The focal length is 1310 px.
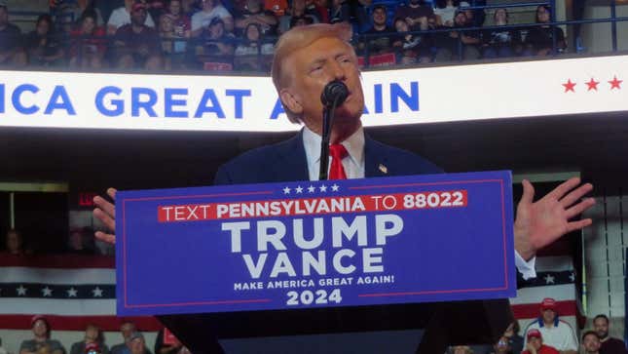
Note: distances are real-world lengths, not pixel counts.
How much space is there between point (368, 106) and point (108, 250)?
4.05 metres

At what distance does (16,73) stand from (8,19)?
332cm

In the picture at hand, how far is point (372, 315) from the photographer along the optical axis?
3.34 metres

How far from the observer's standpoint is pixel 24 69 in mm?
13109

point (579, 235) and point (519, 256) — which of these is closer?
point (519, 256)

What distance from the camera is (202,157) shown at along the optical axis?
51.8 ft

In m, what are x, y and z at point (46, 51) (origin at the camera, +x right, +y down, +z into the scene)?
(-3.05, -1.43, 14.95)

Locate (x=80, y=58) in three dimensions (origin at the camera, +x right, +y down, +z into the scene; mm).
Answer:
(-2546, -1294, 14305)

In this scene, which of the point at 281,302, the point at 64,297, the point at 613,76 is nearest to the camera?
the point at 281,302

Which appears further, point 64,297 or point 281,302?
point 64,297

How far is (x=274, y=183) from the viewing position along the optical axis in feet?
10.6

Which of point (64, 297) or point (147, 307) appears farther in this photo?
point (64, 297)

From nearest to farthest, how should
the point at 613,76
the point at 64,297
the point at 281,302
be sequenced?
the point at 281,302 → the point at 613,76 → the point at 64,297

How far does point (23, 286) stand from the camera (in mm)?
15125

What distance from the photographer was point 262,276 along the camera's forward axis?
321 centimetres

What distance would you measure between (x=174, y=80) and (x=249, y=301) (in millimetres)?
10371

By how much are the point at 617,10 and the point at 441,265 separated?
1430cm

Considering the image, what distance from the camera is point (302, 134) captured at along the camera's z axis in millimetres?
3834

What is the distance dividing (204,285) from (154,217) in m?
0.22

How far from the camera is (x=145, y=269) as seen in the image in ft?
10.8

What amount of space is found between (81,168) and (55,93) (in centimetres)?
338

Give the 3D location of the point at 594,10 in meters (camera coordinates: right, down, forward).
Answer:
(3.65, -2.17, 17.11)

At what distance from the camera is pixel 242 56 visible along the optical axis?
1443cm
